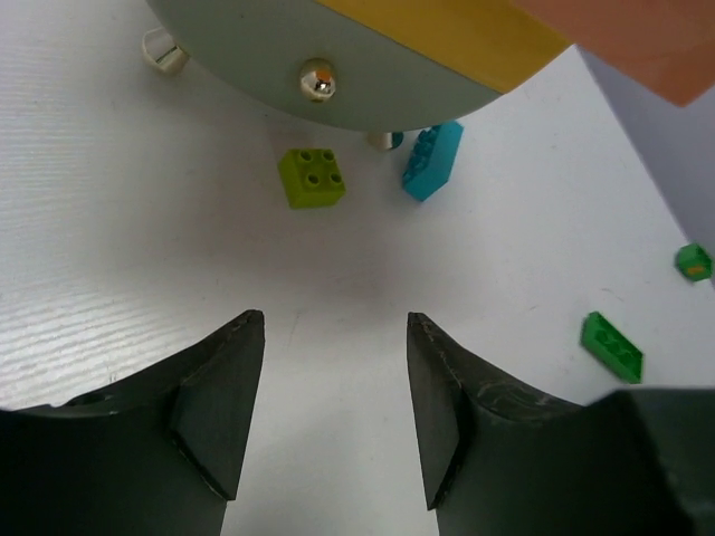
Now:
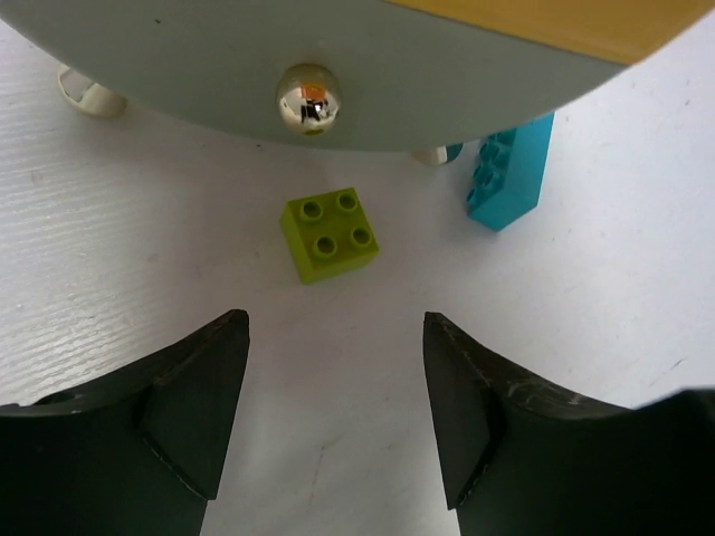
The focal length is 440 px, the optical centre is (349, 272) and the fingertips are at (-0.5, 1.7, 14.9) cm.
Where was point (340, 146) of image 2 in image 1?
[325, 122]
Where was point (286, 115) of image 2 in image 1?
[304, 87]
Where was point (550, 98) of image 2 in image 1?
[458, 107]
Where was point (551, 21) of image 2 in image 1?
[461, 60]
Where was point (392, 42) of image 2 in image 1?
[372, 55]
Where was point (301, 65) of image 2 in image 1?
[315, 59]
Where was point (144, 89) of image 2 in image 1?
[214, 57]
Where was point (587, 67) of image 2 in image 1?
[480, 91]
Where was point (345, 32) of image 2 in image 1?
[347, 44]
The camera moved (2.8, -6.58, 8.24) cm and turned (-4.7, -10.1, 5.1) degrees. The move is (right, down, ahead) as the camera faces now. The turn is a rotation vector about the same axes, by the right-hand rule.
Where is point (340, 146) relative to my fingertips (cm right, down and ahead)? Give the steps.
Match in image 1: (325, 122)
Lens distortion: small
Corrected for the turn = (325, 122) rotated by (4.7, 10.1, -5.1) degrees = (388, 79)
Parallax in y = 79 - 146 = -67 px
Pixels from centre = 79 - 272 = -193 px
Depth = (focal length * move down - pixels from centre * move ahead) / parallax = (440 * (-6.58) - (-193) * 8.24) / (-67) = (-2895.2 - (-1590.32)) / (-67) = -1304.88 / (-67) = 19.5 cm
Right of the camera = (x - centre x) * depth / focal length = (340 - 349) * 19.5 / 440 = -0.4 cm
Down from the camera = (y - centre y) * depth / focal length = (146 - 272) * 19.5 / 440 = -5.6 cm
Offset = (right, down, depth) - fingertips = (-0.4, -5.6, 19.5) - (-0.5, 1.7, 14.9) = (0.1, -7.3, 4.6) cm
Would closing now pinch that exact spot? no
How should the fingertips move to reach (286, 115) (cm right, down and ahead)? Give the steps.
Match in image 1: (304, 87)
Lens distortion: small
Corrected for the turn = (304, 87) rotated by (4.7, 10.1, -5.1) degrees = (363, 46)
Parallax in x = 363 - 286 = 77 px
Pixels from centre = 363 - 349 = 14 px
Depth = (focal length * move right - pixels from centre * move ahead) / parallax = (440 * 2.8 - 14 * 8.24) / 77 = (1232 - 115.36) / 77 = 1116.64 / 77 = 14.5 cm
Right of the camera = (x - centre x) * depth / focal length = (286 - 349) * 14.5 / 440 = -2.1 cm
Down from the camera = (y - centre y) * depth / focal length = (115 - 272) * 14.5 / 440 = -5.2 cm
Offset = (right, down, depth) - fingertips = (-2.1, -5.2, 14.5) - (-0.5, 1.7, 14.9) = (-1.6, -6.9, -0.4) cm
Would closing now pinch that exact spot? no
